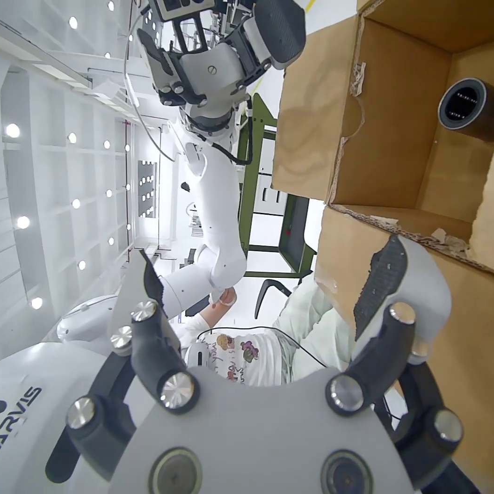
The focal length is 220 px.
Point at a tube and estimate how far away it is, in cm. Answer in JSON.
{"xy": [465, 107], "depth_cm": 21.9}
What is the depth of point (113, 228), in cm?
608.9
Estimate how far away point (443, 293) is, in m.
0.073
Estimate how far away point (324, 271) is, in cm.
31.1
